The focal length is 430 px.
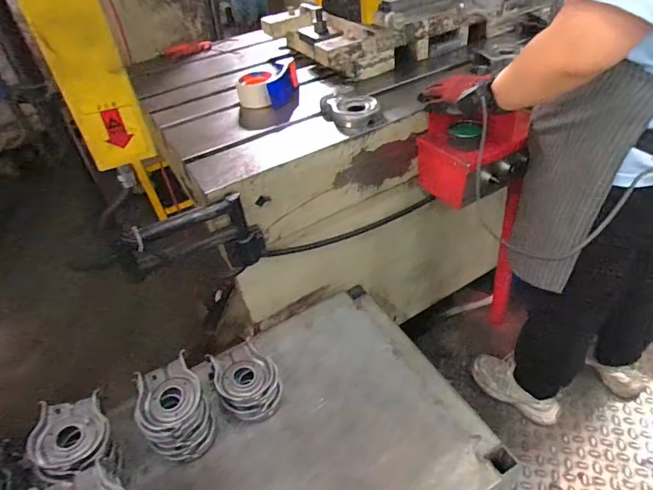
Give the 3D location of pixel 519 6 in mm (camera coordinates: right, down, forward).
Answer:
(532, -654, 1162)

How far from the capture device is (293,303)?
1.058 metres

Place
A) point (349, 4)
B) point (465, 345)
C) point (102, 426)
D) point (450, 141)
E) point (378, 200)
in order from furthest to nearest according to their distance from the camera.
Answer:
point (465, 345)
point (349, 4)
point (378, 200)
point (450, 141)
point (102, 426)

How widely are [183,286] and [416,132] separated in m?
0.560

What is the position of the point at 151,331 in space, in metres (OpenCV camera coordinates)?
(-0.337, 0.168, 0.862)

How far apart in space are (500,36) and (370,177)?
643 mm

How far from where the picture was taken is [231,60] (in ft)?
4.287

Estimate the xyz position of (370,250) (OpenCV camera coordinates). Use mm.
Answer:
(120, 14, 1146)

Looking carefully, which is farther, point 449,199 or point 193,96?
point 193,96

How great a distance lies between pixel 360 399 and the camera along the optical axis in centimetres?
82.0

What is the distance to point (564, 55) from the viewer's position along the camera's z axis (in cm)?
54.2

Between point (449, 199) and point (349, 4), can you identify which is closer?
point (449, 199)

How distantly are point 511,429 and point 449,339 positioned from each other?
0.327 metres

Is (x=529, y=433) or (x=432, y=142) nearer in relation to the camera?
(x=432, y=142)

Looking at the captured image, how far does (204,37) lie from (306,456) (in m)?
1.273

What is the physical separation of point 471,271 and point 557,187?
671mm

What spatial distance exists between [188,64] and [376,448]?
3.955 feet

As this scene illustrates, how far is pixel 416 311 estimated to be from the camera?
4.494ft

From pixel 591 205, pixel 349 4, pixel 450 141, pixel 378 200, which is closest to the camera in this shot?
pixel 591 205

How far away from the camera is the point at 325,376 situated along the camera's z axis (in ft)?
2.949

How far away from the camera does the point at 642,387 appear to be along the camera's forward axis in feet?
3.893

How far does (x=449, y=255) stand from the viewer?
4.314ft

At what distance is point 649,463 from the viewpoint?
1.051 metres
